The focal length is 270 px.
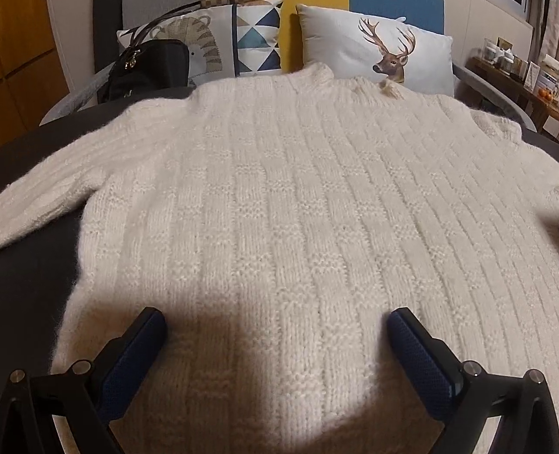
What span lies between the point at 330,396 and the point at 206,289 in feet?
0.228

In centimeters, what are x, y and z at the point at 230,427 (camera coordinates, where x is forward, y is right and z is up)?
(7.7, -1.7, -7.3)

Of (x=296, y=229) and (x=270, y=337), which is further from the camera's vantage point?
(x=296, y=229)

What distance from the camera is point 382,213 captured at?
14.8cm

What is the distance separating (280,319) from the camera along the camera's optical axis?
0.107 metres

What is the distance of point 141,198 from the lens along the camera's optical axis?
0.500 ft

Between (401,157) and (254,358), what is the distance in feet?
0.567

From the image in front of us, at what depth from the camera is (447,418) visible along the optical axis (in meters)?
0.050

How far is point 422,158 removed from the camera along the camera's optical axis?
189 millimetres

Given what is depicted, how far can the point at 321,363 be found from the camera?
9.5 cm

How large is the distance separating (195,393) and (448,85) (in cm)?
95.9

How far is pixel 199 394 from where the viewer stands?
0.085 meters

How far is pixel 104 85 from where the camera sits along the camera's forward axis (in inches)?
23.69

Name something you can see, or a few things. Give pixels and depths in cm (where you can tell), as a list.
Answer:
- patterned cushion (234,39): 57.4 cm
- cluttered side table (518,73)
- cream knitted sweater (279,214): 14.6 cm
- deer cushion (379,52): 59.3 cm
- dark round table (0,318)
- black handbag (147,67): 52.8 cm

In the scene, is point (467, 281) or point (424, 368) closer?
point (424, 368)

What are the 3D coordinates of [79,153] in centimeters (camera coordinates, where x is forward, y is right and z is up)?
(19.3, -18.4, 7.0)

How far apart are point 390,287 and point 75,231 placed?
0.631 feet

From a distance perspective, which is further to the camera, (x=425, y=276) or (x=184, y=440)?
(x=425, y=276)
